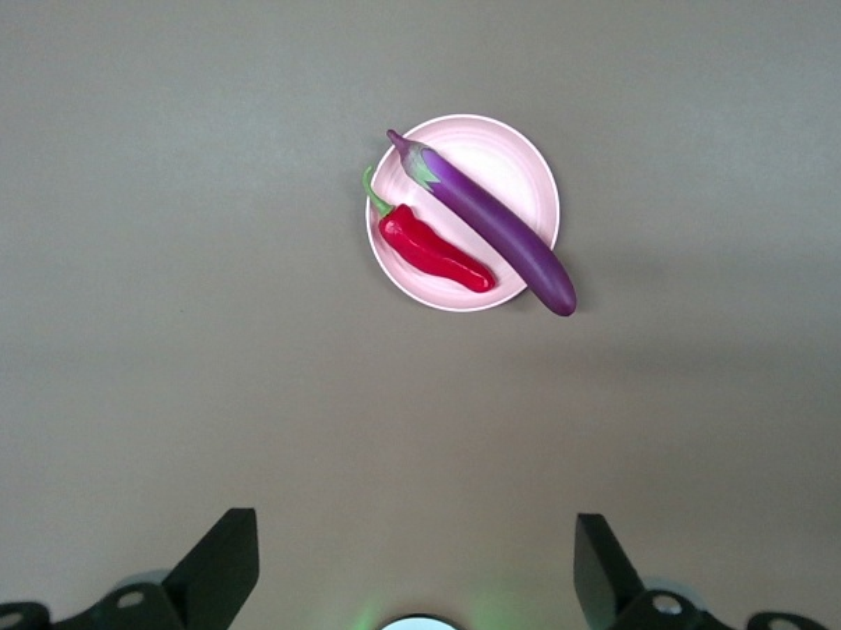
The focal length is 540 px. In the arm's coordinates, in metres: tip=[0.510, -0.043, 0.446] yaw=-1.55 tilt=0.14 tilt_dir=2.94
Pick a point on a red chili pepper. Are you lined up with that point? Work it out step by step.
Red chili pepper: pixel (410, 236)
Where the gripper would land: (453, 309)
Offset right in the image ≈ -0.041 m
Offset up in the image ≈ 0.079 m
Image right, in the arm's axes = (cos(yaw), sin(yaw)) = (cos(-1.55), sin(-1.55)) = (0.021, -1.000)
Image up, in the arm's axes = (-sin(yaw), cos(yaw)) = (1.000, 0.021)
Move = offset right × image right + offset up × image up = -0.041 × (0.021, -1.000) + 0.079 × (1.000, 0.021) = (0.078, 0.043) m
Target = tip + move = (0.510, -0.043) + (0.078, 0.043) = (0.588, 0.000) m
Distance to move = √(0.078² + 0.043²) = 0.089 m
Lined up (within 0.02 m)? 0.089 ≥ 0.02, so no
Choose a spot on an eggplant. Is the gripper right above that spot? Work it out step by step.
Eggplant: pixel (488, 216)
Where the gripper would land: (453, 309)
Offset right in the image ≈ 0.037 m
Offset up in the image ≈ 0.097 m
Image right, in the arm's axes = (cos(yaw), sin(yaw)) = (cos(-1.55), sin(-1.55)) = (0.021, -1.000)
Image up, in the arm's axes = (-sin(yaw), cos(yaw)) = (1.000, 0.021)
Move = offset right × image right + offset up × image up = 0.037 × (0.021, -1.000) + 0.097 × (1.000, 0.021) = (0.098, -0.035) m
Target = tip + move = (0.510, -0.043) + (0.098, -0.035) = (0.608, -0.078) m
Distance to move = √(0.098² + (-0.035)²) = 0.104 m
Lined up (within 0.02 m)? 0.104 ≥ 0.02, so no
